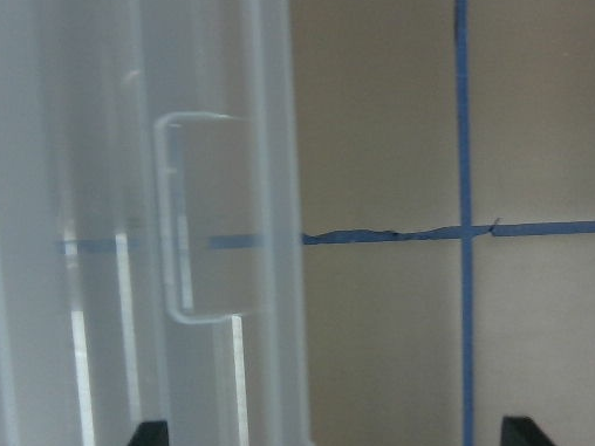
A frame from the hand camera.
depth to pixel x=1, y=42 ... 37.1 cm
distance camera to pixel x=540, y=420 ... 46.3 cm
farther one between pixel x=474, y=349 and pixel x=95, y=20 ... pixel x=474, y=349
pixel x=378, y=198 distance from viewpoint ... 42.6 cm
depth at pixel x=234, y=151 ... 40.4 cm
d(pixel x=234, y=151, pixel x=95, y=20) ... 13.2 cm
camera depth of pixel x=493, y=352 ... 45.1 cm
